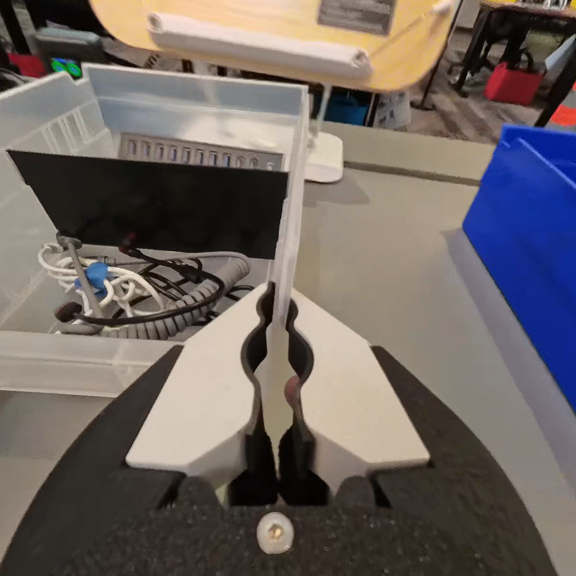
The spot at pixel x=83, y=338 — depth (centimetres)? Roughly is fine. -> 14
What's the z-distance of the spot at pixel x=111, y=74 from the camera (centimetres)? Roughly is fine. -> 30
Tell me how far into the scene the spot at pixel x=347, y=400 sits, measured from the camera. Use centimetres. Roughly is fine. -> 8
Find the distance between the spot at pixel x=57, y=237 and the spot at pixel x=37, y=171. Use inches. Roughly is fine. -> 2
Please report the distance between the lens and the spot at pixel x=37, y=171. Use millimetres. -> 223
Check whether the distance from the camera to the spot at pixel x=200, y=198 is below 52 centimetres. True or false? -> True.
